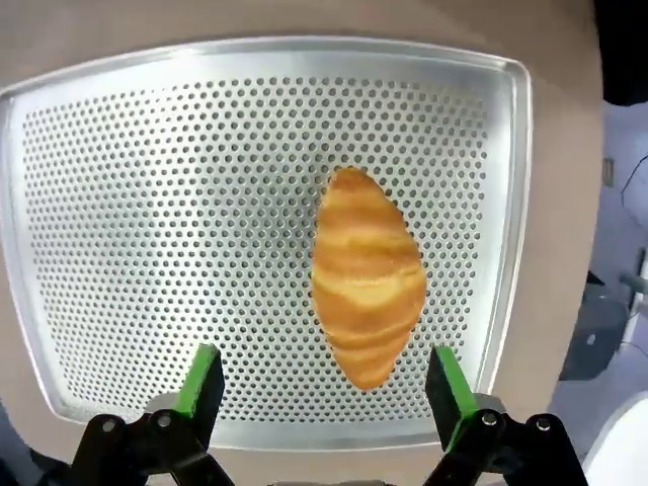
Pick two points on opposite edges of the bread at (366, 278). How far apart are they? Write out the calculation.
Physical size ≈ 6.5 cm
Edges: (312, 278), (425, 278)
Size in the image = 425 − 312 = 113 px
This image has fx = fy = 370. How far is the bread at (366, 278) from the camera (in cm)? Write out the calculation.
Depth = focal length × physical size / size in the image = 370 × 6.5 / 113 = 21.3 cm
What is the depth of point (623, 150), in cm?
108.8
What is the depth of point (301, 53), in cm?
20.4
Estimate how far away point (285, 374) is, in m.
0.263
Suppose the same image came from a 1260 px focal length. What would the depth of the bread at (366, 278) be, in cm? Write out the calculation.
Depth = focal length × physical size / size in the image = 1260 × 6.5 / 113 = 72.5 cm
